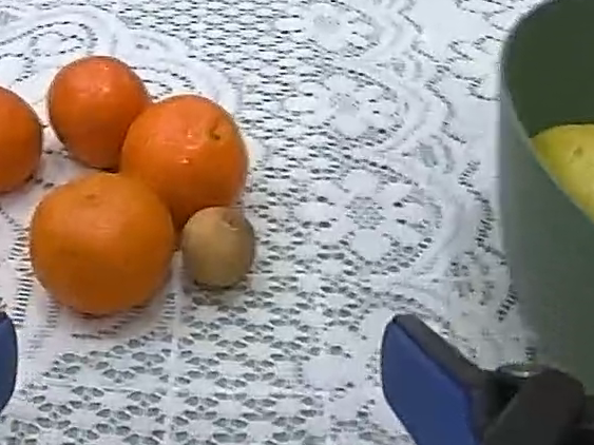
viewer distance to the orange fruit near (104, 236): 24.1 cm
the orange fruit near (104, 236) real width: 4.7 cm
